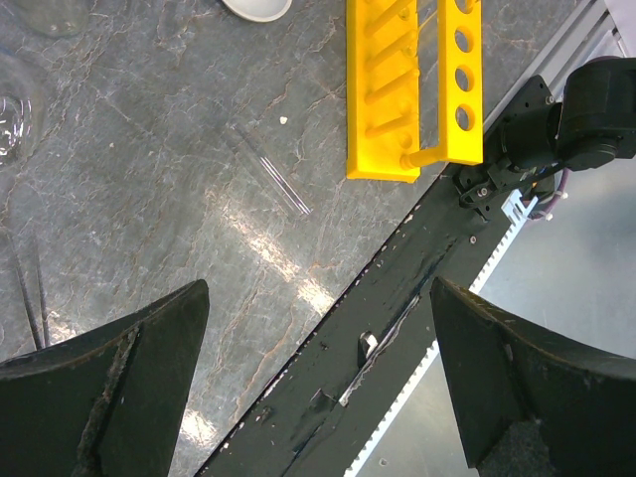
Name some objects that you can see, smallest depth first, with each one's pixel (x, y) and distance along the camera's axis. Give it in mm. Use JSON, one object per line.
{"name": "clear glass tube", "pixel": [22, 105], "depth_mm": 254}
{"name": "metal tweezers", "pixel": [28, 305], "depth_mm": 255}
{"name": "clear glass tube", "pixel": [245, 148], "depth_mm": 322}
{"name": "yellow test tube rack", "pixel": [383, 70], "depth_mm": 367}

